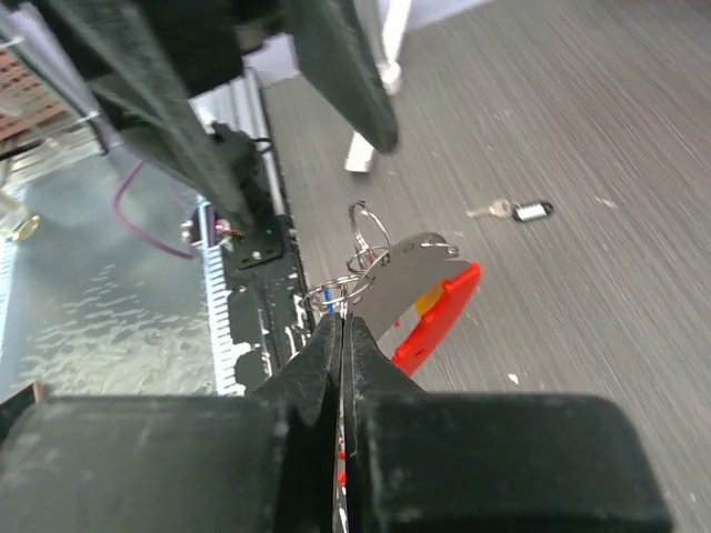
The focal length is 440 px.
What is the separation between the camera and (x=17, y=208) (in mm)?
709

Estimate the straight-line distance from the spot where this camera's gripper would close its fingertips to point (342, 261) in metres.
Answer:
0.41

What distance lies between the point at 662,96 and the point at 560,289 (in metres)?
0.31

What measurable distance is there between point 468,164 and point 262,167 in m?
0.30

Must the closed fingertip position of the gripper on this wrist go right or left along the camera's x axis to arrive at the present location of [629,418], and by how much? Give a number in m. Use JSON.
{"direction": "right", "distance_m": 0.268}

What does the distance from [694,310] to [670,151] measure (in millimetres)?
204

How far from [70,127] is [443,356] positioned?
2.714 feet

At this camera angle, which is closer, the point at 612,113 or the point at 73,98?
the point at 612,113

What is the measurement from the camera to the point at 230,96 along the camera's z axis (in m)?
0.76

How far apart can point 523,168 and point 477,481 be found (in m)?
0.59

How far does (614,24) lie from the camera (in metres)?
0.63

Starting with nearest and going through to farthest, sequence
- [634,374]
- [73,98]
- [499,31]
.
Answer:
[634,374], [499,31], [73,98]

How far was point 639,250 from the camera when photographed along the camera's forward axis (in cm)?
47.6

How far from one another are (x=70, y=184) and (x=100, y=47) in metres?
0.78

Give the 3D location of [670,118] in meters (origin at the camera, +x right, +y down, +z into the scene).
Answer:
(0.399, -0.191, 0.536)

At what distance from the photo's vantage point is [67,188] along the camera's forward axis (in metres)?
0.76

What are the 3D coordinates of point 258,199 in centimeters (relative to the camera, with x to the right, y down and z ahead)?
(-12.7, -10.0, 60.7)

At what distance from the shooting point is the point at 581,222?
506 millimetres

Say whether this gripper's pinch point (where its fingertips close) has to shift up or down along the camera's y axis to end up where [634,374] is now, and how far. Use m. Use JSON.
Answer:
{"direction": "down", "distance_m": 0.084}

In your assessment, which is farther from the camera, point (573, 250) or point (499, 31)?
point (499, 31)

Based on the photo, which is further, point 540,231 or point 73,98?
point 73,98

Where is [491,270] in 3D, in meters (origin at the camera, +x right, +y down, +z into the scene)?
(0.165, -0.001, 0.507)

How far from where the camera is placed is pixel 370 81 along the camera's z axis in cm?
14.0

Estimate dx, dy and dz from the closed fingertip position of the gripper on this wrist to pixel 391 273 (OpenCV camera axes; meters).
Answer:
(0.017, -0.017, 0.005)

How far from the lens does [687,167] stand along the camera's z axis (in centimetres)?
50.4

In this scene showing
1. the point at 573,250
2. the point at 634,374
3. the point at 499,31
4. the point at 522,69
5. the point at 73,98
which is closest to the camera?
the point at 634,374

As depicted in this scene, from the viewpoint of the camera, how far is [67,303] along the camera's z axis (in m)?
0.65
